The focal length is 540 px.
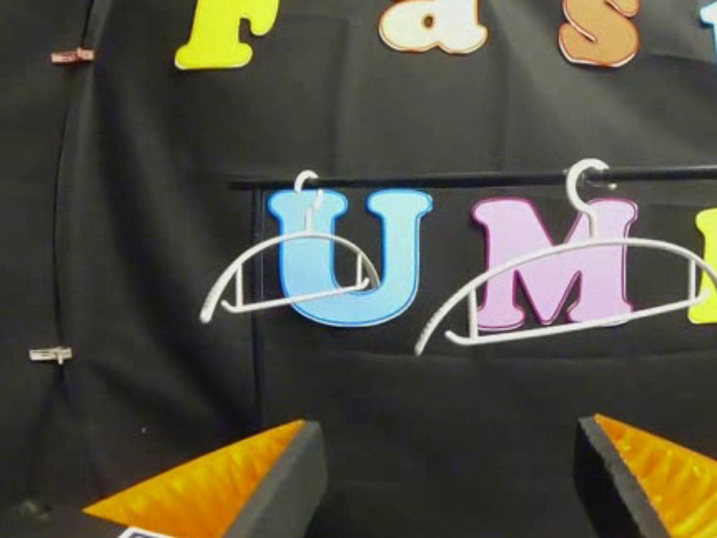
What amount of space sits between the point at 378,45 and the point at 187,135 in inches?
18.43

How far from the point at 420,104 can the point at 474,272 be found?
40.6 centimetres

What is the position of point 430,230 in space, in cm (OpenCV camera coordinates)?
(14.1, -8.5, 104.5)

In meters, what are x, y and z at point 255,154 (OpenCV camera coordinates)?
(-0.221, -0.264, 1.076)

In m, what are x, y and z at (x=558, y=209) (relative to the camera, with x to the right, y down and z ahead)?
(0.395, -0.129, 0.996)

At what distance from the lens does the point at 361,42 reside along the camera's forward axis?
1.024 meters

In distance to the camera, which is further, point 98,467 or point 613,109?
point 98,467

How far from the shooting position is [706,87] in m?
0.955

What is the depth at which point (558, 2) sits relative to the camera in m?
0.964

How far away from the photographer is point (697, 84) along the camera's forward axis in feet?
3.137

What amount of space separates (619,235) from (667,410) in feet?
1.588

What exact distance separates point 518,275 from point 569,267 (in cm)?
10.5

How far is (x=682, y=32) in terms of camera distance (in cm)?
93.7

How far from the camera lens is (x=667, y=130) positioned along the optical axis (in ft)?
3.211

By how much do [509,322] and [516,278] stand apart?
0.101m

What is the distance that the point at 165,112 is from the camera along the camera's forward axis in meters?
1.080

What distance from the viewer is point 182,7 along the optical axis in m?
1.044

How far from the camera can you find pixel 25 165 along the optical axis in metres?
1.000

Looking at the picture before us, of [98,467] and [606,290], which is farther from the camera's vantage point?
[98,467]

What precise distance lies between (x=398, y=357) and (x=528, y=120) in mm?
611
